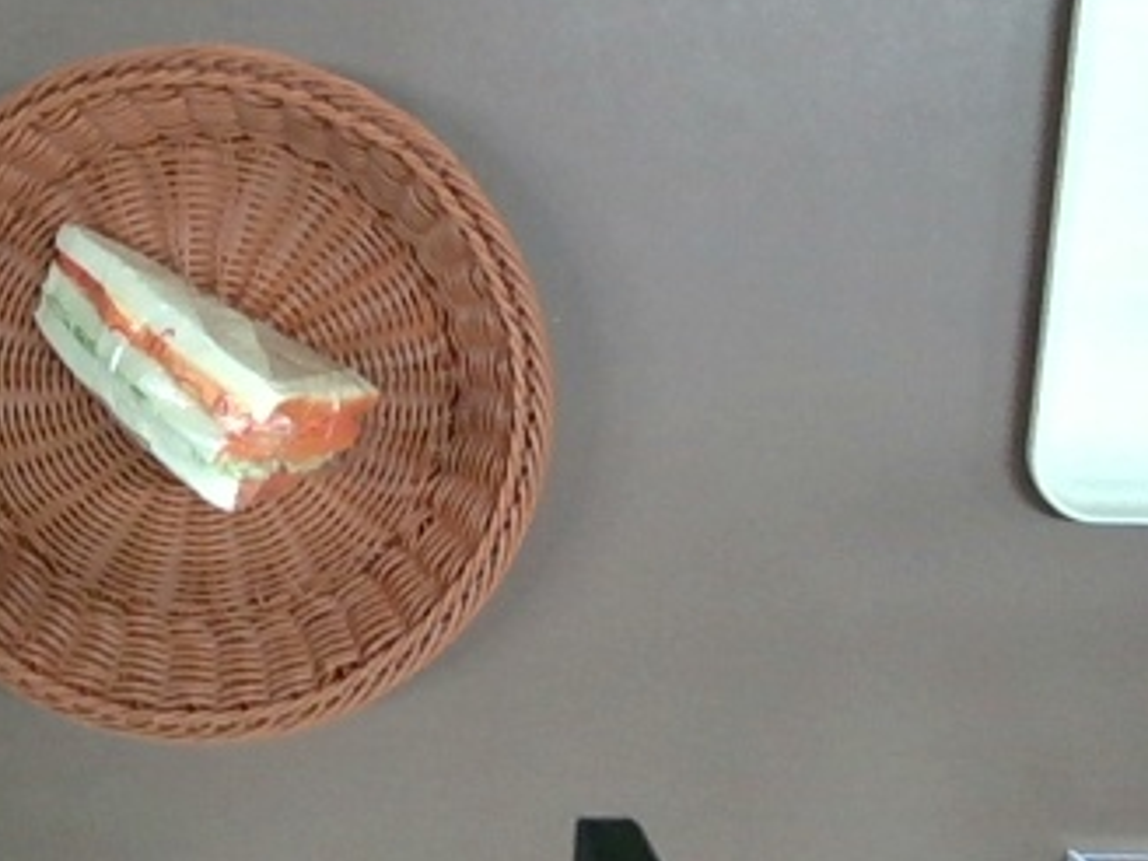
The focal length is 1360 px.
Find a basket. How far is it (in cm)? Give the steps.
Pixel: (404, 558)
Edge pixels: (194, 47), (194, 740)
Apparent span = 740 - 47 = 693 px
Actual span ≈ 29.0 cm
Depth = focal length * actual span / apparent span = 1360 * 29.0 / 693 = 56.9 cm
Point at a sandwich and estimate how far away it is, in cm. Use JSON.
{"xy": [197, 369], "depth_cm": 50.6}
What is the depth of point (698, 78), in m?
0.601
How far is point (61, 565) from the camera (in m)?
0.604
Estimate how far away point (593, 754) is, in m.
0.643
